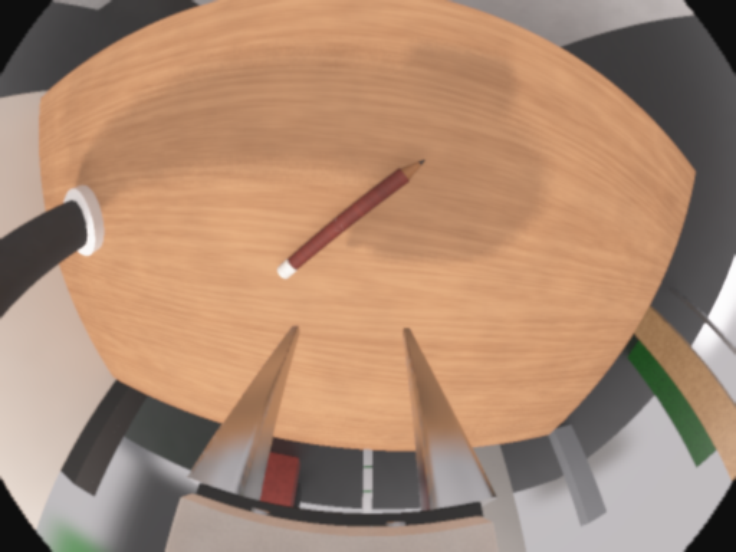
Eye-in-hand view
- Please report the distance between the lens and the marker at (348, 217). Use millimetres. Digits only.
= 184
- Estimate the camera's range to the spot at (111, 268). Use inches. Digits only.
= 8.7
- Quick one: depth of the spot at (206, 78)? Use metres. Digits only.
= 0.137
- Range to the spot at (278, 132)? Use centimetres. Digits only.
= 16.5
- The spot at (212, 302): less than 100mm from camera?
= nope
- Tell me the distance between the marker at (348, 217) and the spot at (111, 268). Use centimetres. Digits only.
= 32.5
